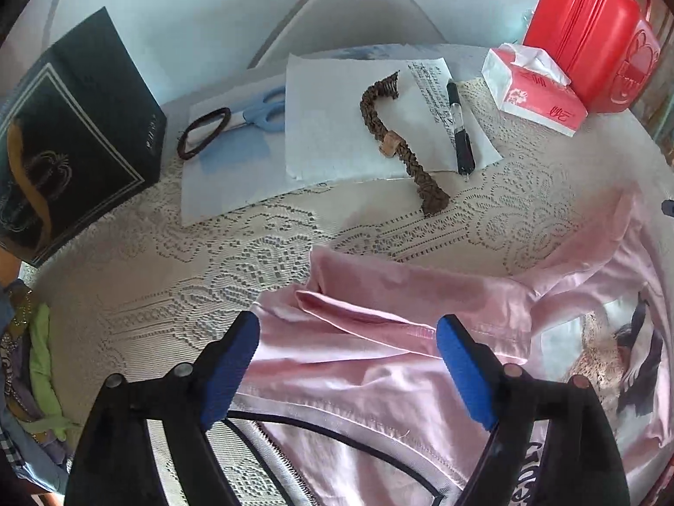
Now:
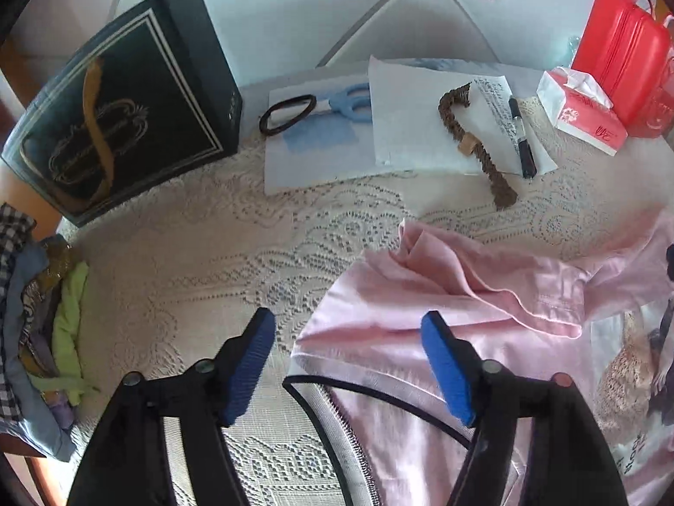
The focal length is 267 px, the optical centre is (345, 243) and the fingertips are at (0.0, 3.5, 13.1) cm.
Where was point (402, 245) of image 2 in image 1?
[312, 273]
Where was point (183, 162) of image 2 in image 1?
[112, 197]
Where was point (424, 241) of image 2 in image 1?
[332, 269]
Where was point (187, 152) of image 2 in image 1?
[113, 188]
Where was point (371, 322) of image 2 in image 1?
[282, 358]
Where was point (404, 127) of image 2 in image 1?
[320, 133]
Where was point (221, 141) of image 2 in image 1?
[141, 173]
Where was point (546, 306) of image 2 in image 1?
[491, 337]
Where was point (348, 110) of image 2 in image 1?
[262, 120]
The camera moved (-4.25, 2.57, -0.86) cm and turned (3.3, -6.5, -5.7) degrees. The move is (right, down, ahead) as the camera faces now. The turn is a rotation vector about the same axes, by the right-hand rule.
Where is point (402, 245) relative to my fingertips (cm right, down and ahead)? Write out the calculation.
Match in image 1: (312, 273)
Lens distortion: small
With the camera's turn undone = (312, 273) rotated by (-3.3, 6.5, 5.7) degrees = (339, 286)
Shift in x = 339 - 402 = -63 px
Pixels from centre = 339 - 345 = -6 px
Depth = (focal length × move right - pixels from centre × move ahead) / shift = (267 × (-4.25) - (-6) × (-0.86)) / (-63) = (-1134.75 - 5.16) / (-63) = -1139.91 / (-63) = 18.1 cm
Right of the camera = (x - centre x) × depth / focal length = (402 - 345) × 18.1 / 267 = 3.9 cm
Down from the camera = (y - centre y) × depth / focal length = (245 - 243) × 18.1 / 267 = 0.1 cm
Offset = (right, down, depth) - fingertips = (3.9, 0.1, 18.1) - (0.0, 3.5, 13.1) = (3.9, -3.4, 5.0) cm
Would the fingertips close on that exact spot? no
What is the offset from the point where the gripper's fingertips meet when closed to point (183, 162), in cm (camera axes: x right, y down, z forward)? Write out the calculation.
Match in image 1: (112, 197)
Lens distortion: too large to triangulate
Depth ≈ 22.1 cm
Right of the camera ≈ -16.1 cm
Down from the camera ≈ -8.1 cm
Offset = (right, down, depth) - fingertips = (-16.1, -8.1, 22.1) - (0.0, 3.5, 13.1) = (-16.1, -11.6, 9.0) cm
Would the fingertips close on that exact spot? no
